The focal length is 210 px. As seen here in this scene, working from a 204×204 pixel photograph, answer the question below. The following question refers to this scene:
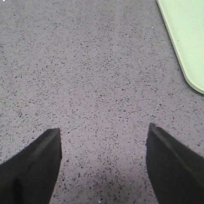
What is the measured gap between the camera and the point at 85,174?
22.3 centimetres

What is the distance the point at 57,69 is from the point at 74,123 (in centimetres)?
9.3

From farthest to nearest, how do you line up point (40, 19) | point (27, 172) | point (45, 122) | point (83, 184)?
1. point (40, 19)
2. point (45, 122)
3. point (83, 184)
4. point (27, 172)

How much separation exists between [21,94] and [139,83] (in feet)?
0.533

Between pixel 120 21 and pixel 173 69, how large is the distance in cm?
13.7

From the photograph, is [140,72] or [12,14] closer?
[140,72]

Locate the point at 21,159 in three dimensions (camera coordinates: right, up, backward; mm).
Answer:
(-31, -22, -83)

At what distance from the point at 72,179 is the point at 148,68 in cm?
18.7

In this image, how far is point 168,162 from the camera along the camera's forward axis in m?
0.091

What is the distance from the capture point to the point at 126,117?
0.262m

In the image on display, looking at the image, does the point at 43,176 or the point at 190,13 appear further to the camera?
the point at 190,13

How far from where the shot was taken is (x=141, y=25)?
1.198 feet

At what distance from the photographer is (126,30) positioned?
0.358 metres

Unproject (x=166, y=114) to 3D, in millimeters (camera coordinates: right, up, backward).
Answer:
(82, -15, -266)

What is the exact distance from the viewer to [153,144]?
0.107 metres

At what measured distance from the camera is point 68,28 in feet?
1.172

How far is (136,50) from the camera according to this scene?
0.330 metres

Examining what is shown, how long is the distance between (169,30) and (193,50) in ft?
0.173

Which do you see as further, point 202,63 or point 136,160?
point 202,63

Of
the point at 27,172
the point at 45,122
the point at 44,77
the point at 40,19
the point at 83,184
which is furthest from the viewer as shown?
the point at 40,19

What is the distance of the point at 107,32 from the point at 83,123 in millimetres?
179

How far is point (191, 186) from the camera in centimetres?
7.3

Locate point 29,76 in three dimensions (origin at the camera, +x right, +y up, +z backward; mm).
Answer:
(-103, 37, -296)
